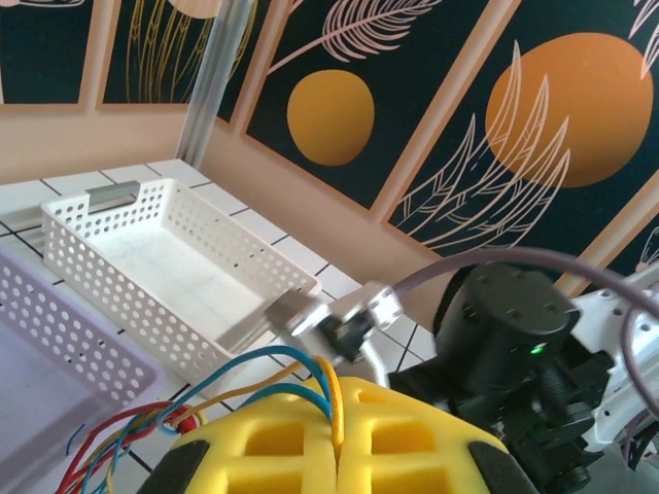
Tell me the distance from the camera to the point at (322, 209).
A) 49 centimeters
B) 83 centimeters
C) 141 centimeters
B) 83 centimeters
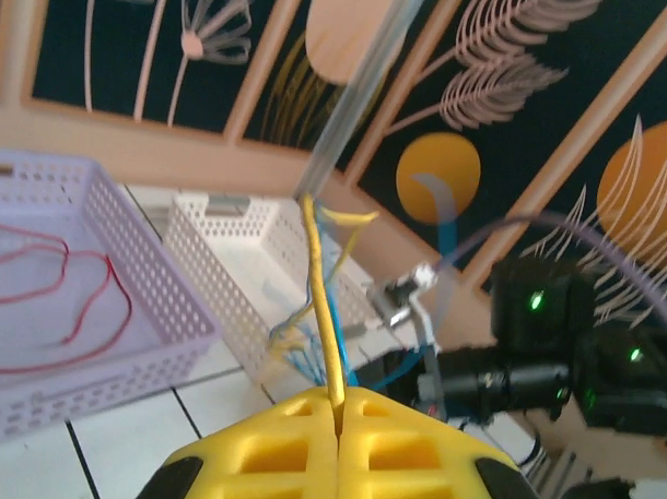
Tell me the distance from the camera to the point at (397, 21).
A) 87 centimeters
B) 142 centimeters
A) 87 centimeters
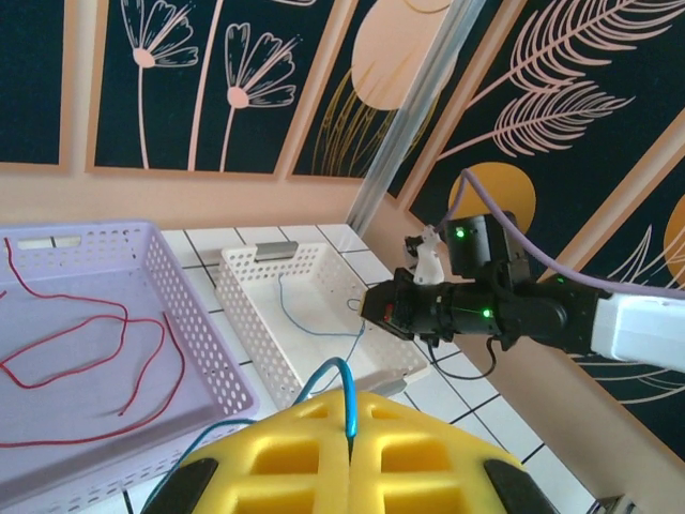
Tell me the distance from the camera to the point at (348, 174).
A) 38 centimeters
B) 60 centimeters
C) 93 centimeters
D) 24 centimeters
C) 93 centimeters
